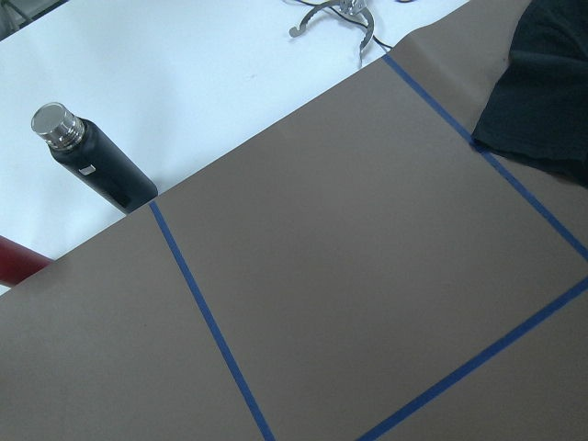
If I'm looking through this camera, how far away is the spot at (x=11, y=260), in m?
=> Looks like 0.594 m.
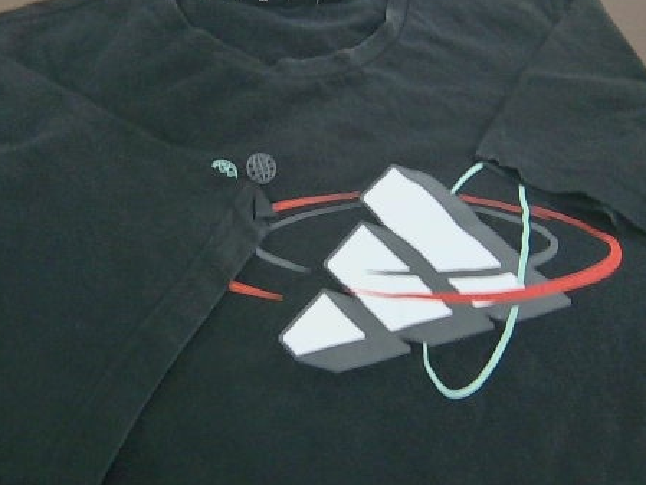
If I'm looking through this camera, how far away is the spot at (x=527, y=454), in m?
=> Looks like 0.342 m.
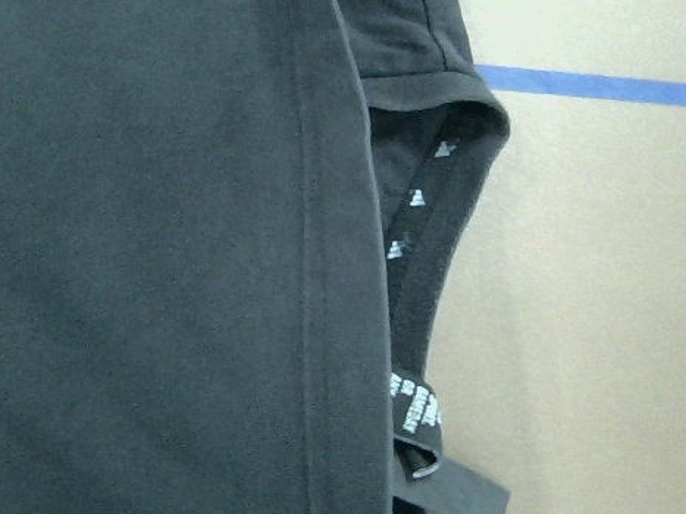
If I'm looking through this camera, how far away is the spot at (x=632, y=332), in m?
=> Looks like 0.227 m.
